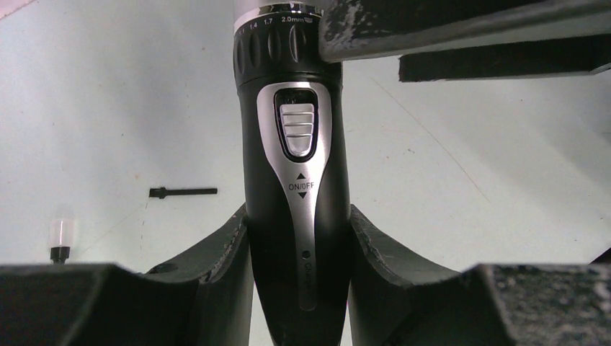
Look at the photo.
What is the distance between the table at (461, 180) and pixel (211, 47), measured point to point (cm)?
34.8 centimeters
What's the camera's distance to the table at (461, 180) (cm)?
32.3 centimeters
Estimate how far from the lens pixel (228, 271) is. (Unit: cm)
8.1 centimeters
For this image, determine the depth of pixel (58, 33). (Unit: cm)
44.5 centimeters
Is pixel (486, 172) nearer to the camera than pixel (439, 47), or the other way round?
Pixel (439, 47)
